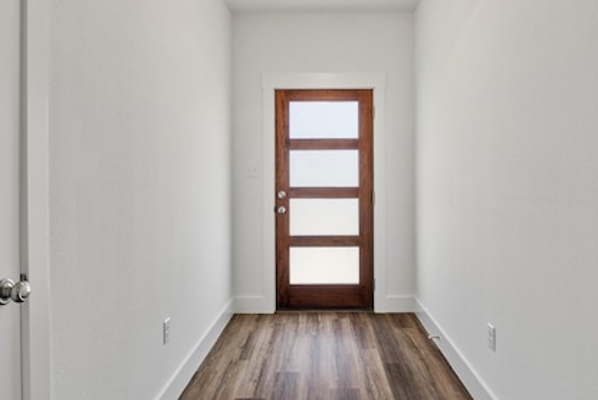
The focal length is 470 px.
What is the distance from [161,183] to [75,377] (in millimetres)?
1003

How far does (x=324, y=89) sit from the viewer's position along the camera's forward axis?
395 centimetres

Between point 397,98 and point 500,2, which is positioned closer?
point 500,2

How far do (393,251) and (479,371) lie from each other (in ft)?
5.57

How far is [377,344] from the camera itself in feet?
10.6

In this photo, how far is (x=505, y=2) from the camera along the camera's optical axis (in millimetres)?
1905

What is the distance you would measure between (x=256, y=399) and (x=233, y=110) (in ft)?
7.70

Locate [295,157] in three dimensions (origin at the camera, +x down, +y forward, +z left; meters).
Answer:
(-0.37, 4.04, 0.03)

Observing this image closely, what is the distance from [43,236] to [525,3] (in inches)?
70.6

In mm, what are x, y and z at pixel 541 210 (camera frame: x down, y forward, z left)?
(37, 1636, -857)

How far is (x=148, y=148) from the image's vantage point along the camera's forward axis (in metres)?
2.12

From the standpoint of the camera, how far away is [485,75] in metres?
2.17

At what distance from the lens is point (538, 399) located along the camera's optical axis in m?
1.68

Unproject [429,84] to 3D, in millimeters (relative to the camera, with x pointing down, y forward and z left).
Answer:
(-840, 3347, -944)

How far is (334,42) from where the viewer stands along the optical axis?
389cm

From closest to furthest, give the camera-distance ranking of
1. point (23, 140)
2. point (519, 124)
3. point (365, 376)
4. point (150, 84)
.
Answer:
point (23, 140) < point (519, 124) < point (150, 84) < point (365, 376)

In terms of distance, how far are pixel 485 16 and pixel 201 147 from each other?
1817 millimetres

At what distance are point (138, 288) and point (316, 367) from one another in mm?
1302

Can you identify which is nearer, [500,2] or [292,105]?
[500,2]

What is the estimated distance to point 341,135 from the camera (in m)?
4.00

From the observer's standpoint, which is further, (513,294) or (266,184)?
(266,184)

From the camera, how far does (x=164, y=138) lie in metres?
2.33

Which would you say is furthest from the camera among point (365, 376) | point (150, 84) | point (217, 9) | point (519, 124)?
point (217, 9)
